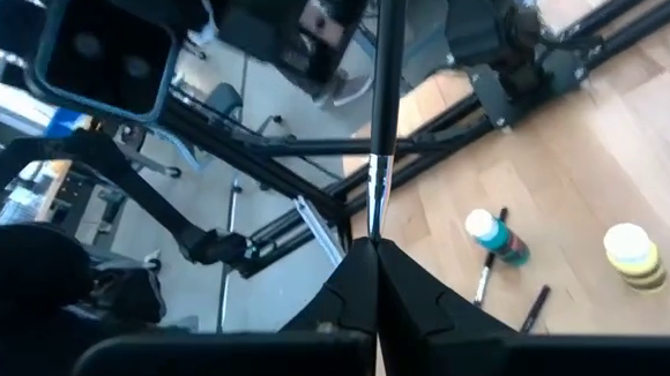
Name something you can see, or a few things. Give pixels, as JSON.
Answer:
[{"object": "brush", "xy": [381, 103]}]

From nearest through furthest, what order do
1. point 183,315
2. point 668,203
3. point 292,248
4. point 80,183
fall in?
point 668,203 → point 292,248 → point 183,315 → point 80,183

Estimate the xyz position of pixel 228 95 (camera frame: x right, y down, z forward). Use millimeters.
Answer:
(-722, -629, 2555)

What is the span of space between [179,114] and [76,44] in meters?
0.358

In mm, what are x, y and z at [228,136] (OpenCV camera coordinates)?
(-148, -71, 523)

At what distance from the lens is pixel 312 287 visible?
6.203ft

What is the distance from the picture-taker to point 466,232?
0.500 metres

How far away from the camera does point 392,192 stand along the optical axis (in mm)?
630

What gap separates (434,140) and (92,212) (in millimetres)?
3860

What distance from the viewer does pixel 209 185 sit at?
3441 millimetres

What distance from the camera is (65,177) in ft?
10.506

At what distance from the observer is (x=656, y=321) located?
0.328 m

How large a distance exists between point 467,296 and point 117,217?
3.821 meters

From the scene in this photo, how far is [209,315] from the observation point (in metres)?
2.444

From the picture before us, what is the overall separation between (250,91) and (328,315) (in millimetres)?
3813

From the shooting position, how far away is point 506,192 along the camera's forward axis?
485 millimetres

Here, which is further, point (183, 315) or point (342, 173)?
point (183, 315)

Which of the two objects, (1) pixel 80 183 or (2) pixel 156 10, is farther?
(1) pixel 80 183
